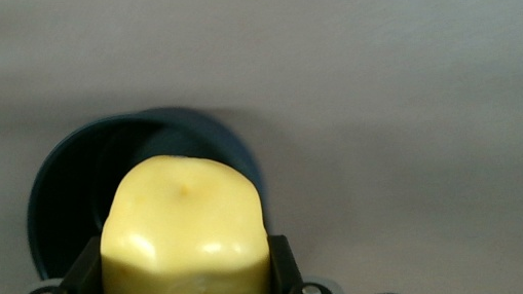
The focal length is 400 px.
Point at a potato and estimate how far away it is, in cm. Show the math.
Pixel: (187, 259)
Endpoints: (101, 254), (269, 254)
Span in the image = 269 - 101 = 168 px
Physical span ~ 6.1 cm
Depth = focal length * physical span / span in the image = 400 * 6.1 / 168 = 14.5 cm
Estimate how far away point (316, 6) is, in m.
0.309
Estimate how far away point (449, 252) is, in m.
0.313
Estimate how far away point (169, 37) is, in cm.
33.1
